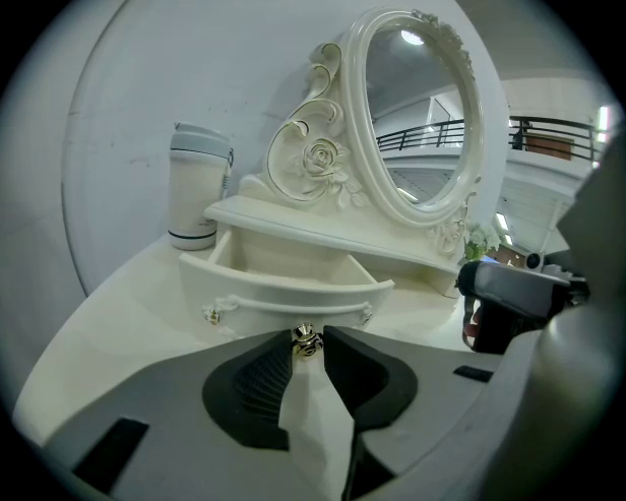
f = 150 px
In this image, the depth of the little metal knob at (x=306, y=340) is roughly 9.9 cm.
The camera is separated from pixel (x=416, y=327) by 21.4 cm.
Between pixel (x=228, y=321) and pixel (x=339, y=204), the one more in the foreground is pixel (x=228, y=321).
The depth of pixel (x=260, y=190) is 24.3 cm.
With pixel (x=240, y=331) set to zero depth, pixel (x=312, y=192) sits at 16.9 cm.
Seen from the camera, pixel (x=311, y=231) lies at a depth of 15.6 cm.
